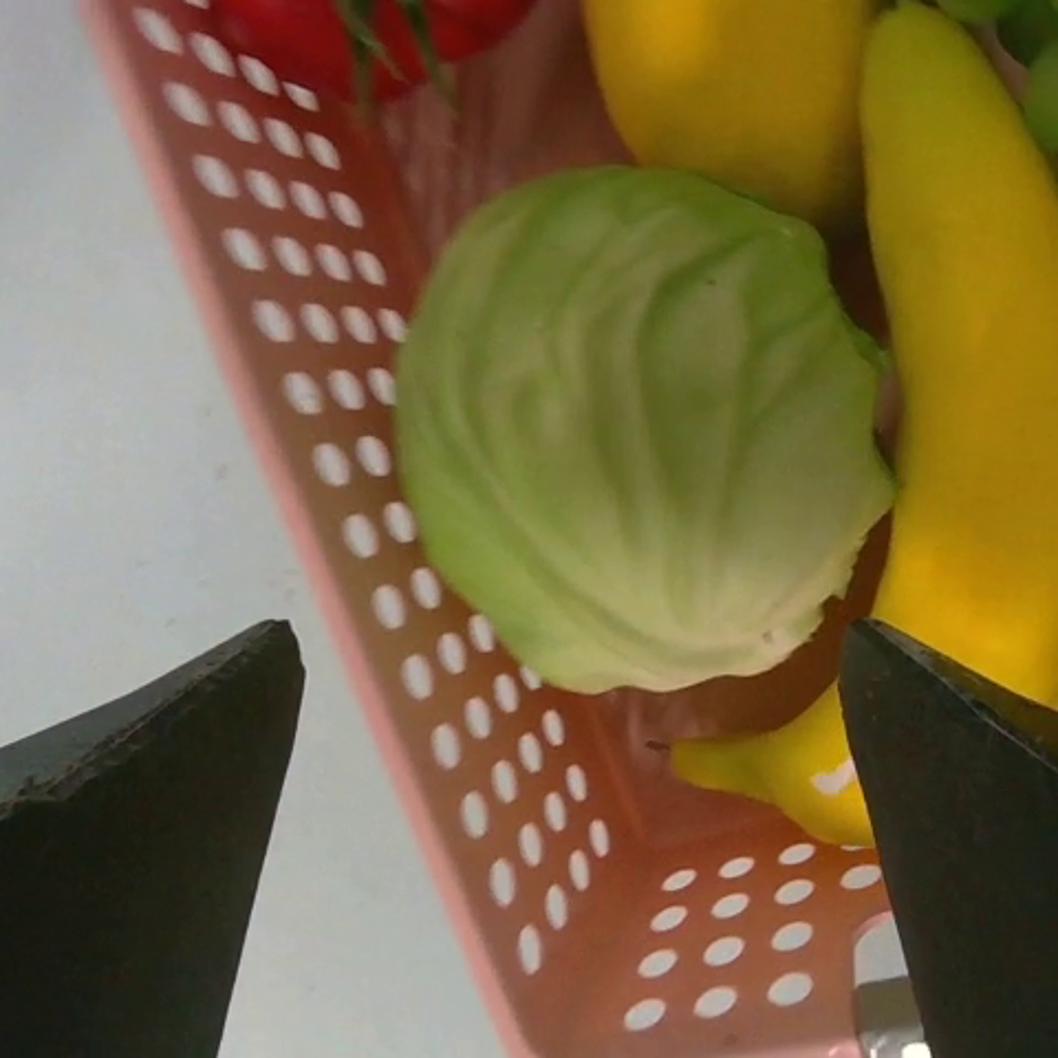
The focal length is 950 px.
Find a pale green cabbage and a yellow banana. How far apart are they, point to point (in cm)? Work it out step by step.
Pale green cabbage: pixel (651, 486), depth ≈ 14.5 cm
Yellow banana: pixel (1001, 585), depth ≈ 15.5 cm
Gap in the image plane ≈ 6.0 cm
Depth gap = 15.5 - 14.5 = 1.0 cm
Distance = sqrt(gap in the image plane^2 + depth gap^2) = sqrt(6.0^2 + 1.0^2) = 6.1 cm
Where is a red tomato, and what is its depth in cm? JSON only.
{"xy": [294, 49], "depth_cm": 19.3}
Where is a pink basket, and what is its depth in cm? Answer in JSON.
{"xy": [657, 915], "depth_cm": 21.3}
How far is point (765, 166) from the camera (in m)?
0.18
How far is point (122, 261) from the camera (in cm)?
27.0
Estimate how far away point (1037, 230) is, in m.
0.15
